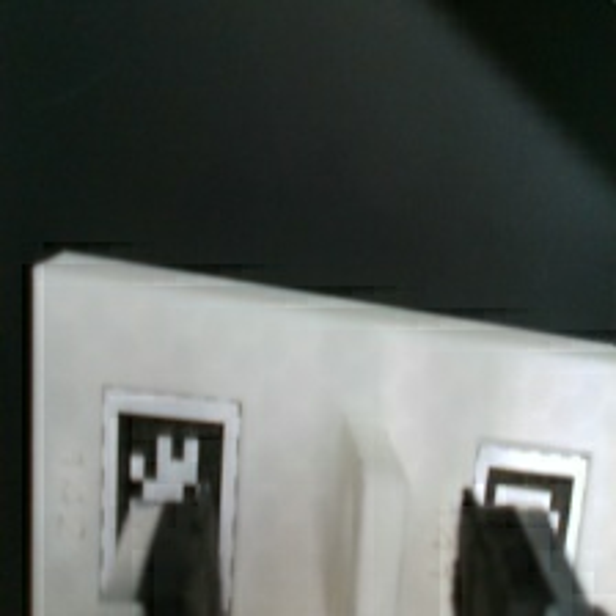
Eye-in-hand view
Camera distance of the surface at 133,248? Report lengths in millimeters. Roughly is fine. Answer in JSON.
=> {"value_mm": 90}
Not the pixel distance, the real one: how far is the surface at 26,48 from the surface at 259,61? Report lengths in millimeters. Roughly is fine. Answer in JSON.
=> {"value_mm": 45}
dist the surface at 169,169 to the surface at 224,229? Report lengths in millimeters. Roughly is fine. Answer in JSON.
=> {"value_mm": 13}
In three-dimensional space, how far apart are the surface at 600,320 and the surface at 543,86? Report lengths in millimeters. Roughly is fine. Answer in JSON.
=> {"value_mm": 34}
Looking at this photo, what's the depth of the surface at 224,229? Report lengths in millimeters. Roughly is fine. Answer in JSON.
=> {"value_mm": 91}
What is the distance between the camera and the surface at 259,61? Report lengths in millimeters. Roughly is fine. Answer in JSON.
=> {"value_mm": 88}
